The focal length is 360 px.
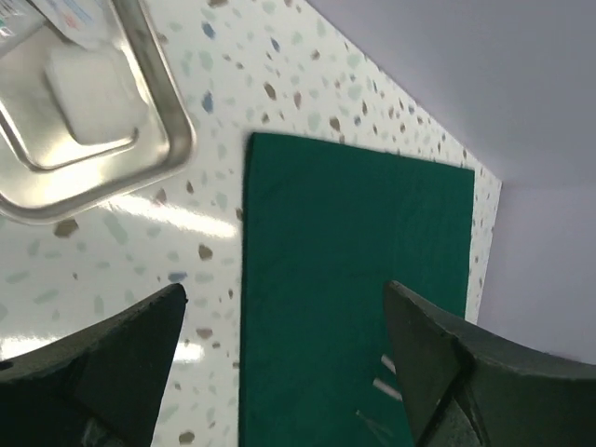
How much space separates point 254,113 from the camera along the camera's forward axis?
1.366 ft

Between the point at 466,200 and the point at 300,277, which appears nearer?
the point at 300,277

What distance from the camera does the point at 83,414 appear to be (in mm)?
78

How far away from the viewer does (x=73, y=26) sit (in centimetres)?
28.5

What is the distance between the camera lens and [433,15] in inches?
16.94

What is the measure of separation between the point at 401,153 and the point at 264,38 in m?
0.304

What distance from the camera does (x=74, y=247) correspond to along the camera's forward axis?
0.307 m

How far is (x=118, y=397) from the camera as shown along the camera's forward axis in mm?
93

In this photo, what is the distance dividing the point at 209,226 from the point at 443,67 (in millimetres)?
403

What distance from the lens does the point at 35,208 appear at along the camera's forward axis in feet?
0.939

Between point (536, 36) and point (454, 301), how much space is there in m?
0.536

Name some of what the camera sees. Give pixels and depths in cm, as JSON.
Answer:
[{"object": "steel tray", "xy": [179, 130], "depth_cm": 33.4}, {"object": "white gauze square", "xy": [88, 93], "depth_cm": 29.2}]

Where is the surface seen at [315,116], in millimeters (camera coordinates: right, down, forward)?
(15, -145, 479)

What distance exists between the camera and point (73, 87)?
0.286 m

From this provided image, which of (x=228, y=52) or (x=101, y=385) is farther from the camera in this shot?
(x=228, y=52)

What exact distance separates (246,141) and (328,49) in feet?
0.611

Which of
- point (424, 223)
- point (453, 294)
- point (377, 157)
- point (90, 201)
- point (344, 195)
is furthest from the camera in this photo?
point (453, 294)

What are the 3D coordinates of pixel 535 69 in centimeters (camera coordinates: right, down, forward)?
(30.9, -20.9, 47.7)
